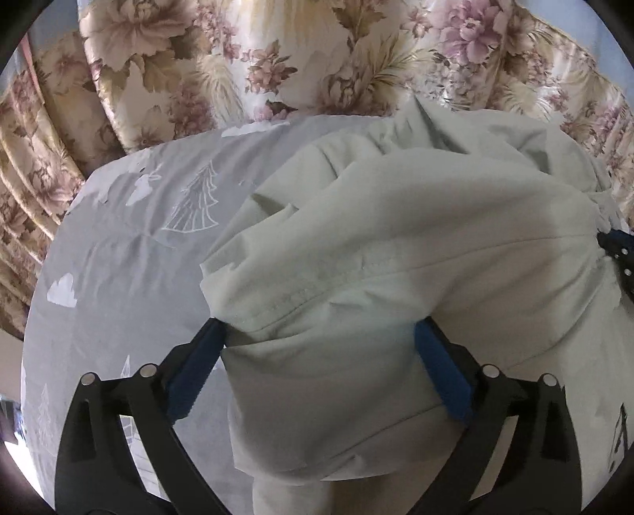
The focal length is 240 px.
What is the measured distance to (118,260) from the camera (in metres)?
0.154

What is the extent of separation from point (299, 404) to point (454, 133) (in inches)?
7.70

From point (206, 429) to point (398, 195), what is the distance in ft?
0.486

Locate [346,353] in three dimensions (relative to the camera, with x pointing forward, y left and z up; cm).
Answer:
(10.6, -1.3, -4.6)

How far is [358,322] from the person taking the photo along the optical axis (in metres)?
0.106

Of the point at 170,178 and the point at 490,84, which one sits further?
the point at 490,84

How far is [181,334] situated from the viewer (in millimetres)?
125

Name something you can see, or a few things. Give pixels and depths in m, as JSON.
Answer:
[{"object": "large pale green garment", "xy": [396, 246], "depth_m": 0.100}, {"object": "grey bed sheet", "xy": [131, 237], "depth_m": 0.166}]

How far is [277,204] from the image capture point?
16.2 centimetres

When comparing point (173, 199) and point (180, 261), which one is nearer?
point (180, 261)

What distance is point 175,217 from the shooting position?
17.4 centimetres

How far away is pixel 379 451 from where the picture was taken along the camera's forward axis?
0.082 metres

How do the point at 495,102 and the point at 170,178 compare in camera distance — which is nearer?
the point at 170,178

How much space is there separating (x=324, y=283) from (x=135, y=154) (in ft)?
1.069

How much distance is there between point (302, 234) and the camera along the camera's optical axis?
0.099 meters

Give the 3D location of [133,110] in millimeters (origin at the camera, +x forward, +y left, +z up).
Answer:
(223, 255, 199)

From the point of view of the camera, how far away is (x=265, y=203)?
0.160 meters

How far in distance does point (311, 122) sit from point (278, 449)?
282mm
